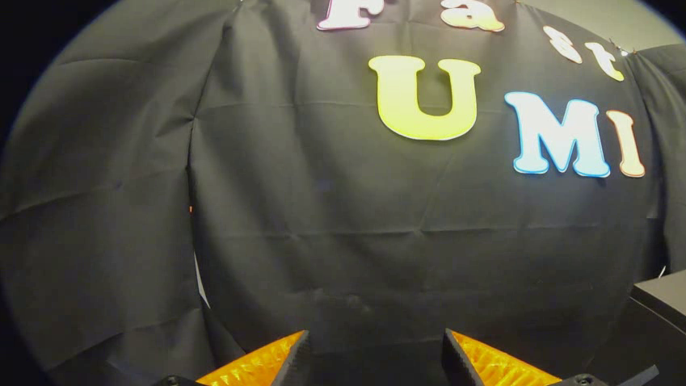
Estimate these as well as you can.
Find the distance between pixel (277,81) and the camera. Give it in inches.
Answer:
26.2 in
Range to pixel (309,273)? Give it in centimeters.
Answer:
63.2 cm
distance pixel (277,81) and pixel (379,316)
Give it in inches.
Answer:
30.9 in
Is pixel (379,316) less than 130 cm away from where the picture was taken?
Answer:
yes
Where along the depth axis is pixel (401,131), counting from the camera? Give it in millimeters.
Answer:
684 mm
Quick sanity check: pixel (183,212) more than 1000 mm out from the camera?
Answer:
no
